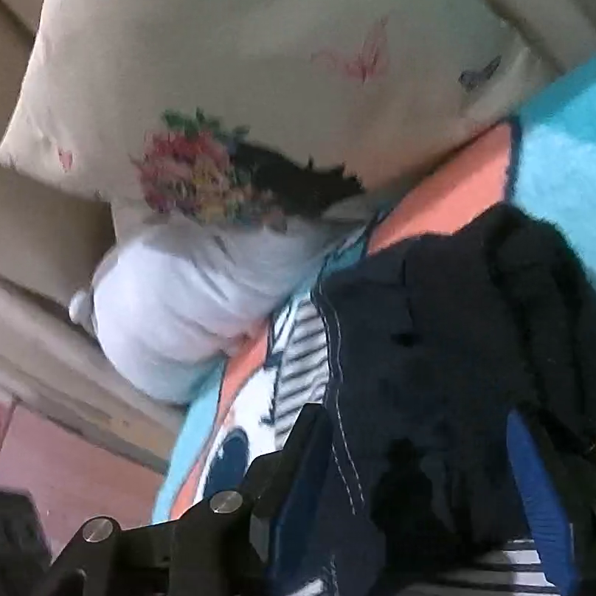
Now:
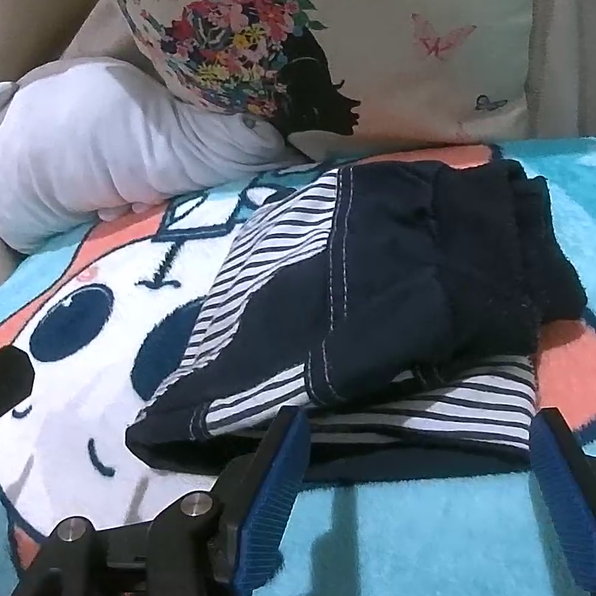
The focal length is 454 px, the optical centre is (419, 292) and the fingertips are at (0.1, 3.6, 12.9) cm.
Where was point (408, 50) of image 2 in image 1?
[340, 90]
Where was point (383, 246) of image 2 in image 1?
[377, 390]
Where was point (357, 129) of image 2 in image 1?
[366, 184]
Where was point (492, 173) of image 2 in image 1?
[467, 251]
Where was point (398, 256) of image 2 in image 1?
[397, 401]
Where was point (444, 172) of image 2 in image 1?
[411, 267]
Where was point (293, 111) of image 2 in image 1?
[297, 204]
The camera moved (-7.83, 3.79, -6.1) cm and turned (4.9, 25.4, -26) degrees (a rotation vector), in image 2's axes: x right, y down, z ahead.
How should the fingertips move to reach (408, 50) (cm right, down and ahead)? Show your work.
Match in image 1: (340, 90)
Lens distortion: significant, but it mostly cancels in the depth
Corrected for the turn = (340, 90) rotated by (-4.9, -25.4, 26) degrees = (224, 46)
Disparity in x = 224 - 408 = -184 px
Pixels from centre = 224 - 419 = -195 px
Depth = (focal length * move right - pixels from centre * move ahead) / disparity = (454 * (-7.83) - (-195) * (-6.1)) / (-184) = (-3554.82 - 1189.5) / (-184) = -4744.32 / (-184) = 25.8 cm
Right of the camera: about -0.7 cm
Down from the camera: about -15.3 cm
From the fingertips = (right, down, depth) - fingertips = (-0.7, -15.3, 25.8) - (0.1, 3.6, 12.9) = (-0.8, -18.9, 12.9) cm
Between the fingers? no
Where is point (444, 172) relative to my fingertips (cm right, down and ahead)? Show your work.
Match in image 1: (411, 267)
Lens distortion: small
Corrected for the turn = (411, 267) rotated by (-4.9, -25.4, 26) degrees = (206, 255)
Disparity in x = 206 - 444 = -238 px
Pixels from centre = 206 - 419 = -213 px
Depth = (focal length * move right - pixels from centre * move ahead) / disparity = (454 * (-7.83) - (-213) * (-6.1)) / (-238) = (-3554.82 - 1299.3) / (-238) = -4854.12 / (-238) = 20.4 cm
Right of the camera = (x - centre x) * depth / focal length = (444 - 419) * 20.4 / 454 = 1.1 cm
Down from the camera = (y - centre y) * depth / focal length = (172 - 292) * 20.4 / 454 = -5.4 cm
From the fingertips = (right, down, depth) - fingertips = (1.1, -5.4, 20.4) - (0.1, 3.6, 12.9) = (1.0, -9.0, 7.5) cm
Between the fingers? no
